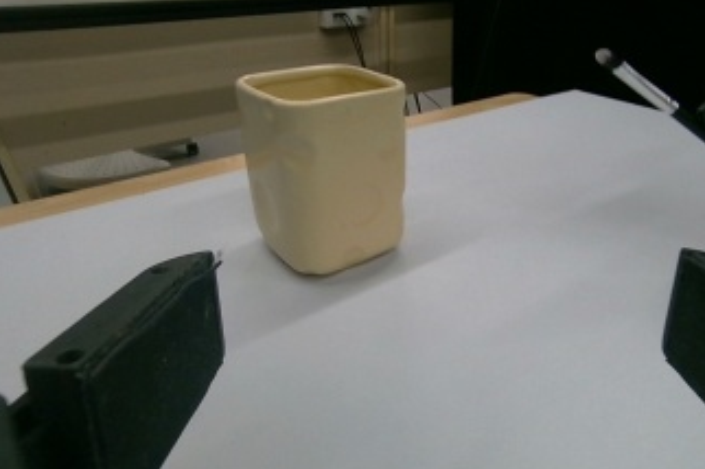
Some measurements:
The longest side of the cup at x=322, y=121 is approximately one hundred thirty-six millimetres.
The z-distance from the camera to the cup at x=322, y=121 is two hundred forty-three millimetres.
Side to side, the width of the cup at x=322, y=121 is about ninety-four millimetres.
